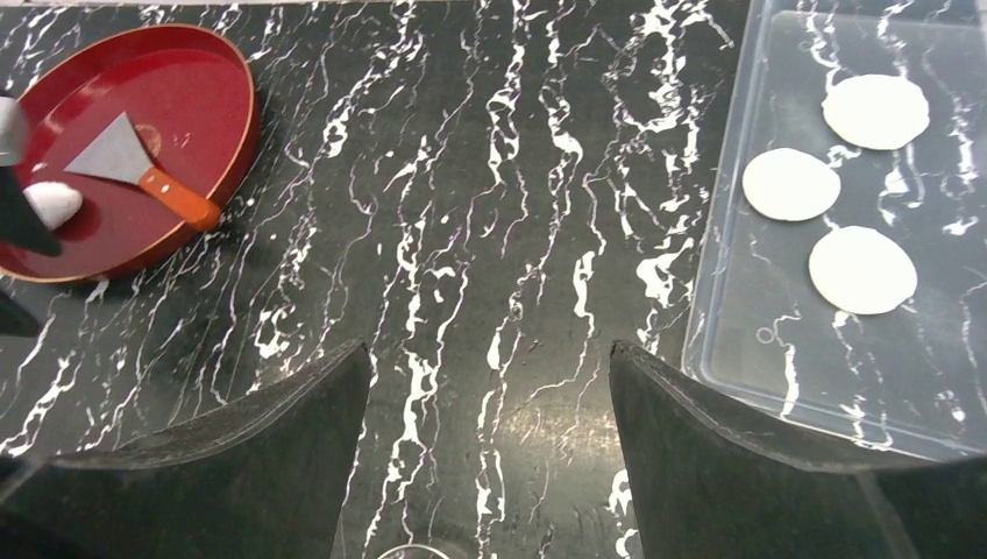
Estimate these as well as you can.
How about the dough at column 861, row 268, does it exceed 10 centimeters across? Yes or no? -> no
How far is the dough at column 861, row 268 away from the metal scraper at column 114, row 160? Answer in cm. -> 66.2
